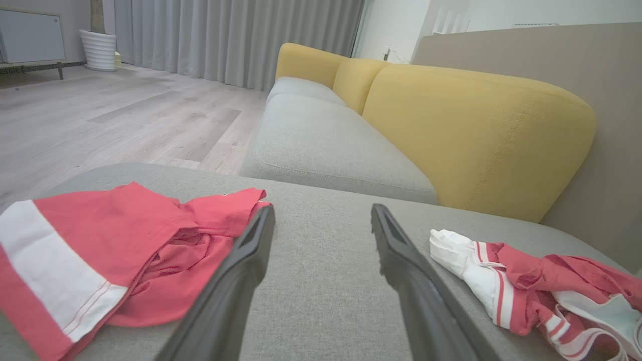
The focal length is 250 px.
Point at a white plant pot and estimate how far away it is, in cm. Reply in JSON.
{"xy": [99, 43], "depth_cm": 237.4}
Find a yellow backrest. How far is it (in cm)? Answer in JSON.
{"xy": [493, 132], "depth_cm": 61.5}
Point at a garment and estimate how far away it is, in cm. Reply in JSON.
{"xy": [112, 253], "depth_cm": 19.0}
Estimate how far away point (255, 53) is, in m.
3.283
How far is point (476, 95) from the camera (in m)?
0.700
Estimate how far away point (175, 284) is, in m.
0.196
